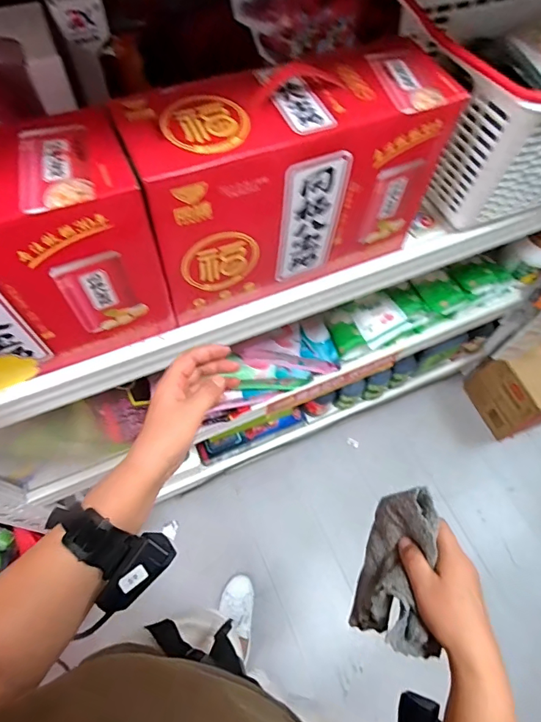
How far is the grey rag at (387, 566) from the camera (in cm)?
43.8
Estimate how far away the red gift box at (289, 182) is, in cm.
54.1
